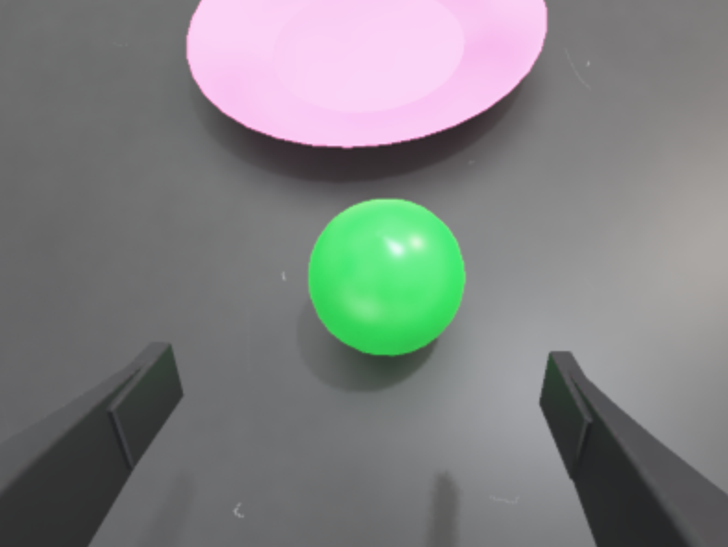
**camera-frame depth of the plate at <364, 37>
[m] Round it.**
0.32 m.

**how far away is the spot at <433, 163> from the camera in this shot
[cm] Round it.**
27 cm.

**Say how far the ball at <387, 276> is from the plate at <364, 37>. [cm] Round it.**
23 cm.

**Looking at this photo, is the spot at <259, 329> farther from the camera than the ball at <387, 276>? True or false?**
True.

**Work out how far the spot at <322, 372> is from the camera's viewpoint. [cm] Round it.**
21 cm.

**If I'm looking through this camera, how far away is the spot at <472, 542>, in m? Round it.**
0.17 m.

